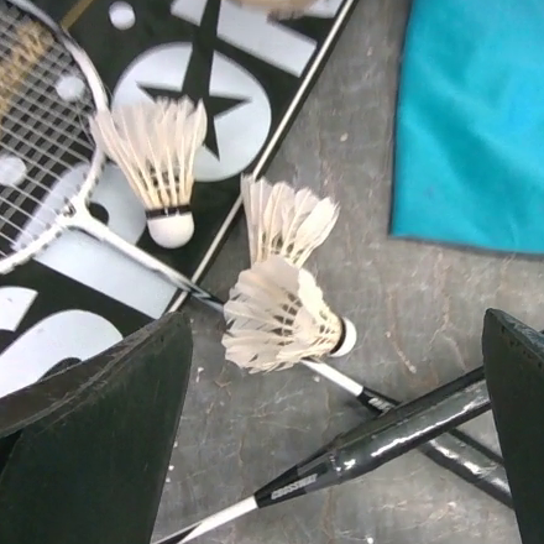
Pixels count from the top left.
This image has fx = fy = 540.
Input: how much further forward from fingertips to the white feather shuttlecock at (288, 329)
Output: 8.5 cm
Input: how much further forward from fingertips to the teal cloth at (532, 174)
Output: 19.8 cm
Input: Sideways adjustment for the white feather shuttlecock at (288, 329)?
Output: left 2.9 cm
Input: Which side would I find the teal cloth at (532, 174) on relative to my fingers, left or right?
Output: right
